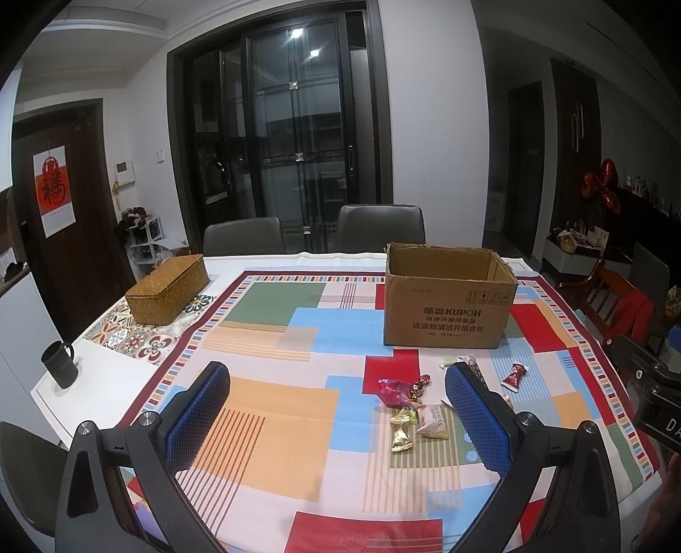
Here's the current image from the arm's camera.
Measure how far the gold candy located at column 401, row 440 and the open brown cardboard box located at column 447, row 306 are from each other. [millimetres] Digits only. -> 229
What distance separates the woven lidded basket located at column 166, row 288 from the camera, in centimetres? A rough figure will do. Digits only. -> 58
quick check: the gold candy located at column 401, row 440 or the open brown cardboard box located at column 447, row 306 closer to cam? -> gold candy
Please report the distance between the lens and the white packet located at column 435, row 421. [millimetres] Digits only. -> 305
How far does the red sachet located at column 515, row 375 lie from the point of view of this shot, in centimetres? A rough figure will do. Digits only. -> 36
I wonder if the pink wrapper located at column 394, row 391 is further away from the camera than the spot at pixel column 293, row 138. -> no
